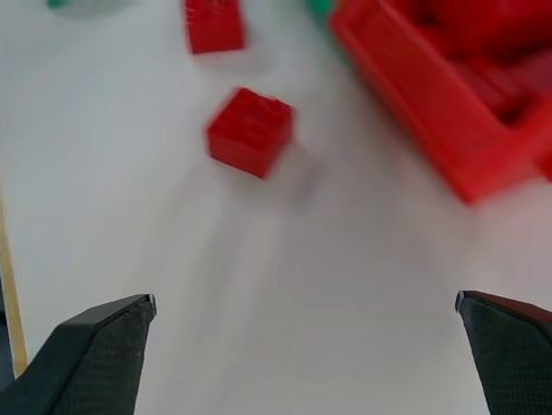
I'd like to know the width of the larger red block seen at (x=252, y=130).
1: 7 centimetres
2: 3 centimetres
2
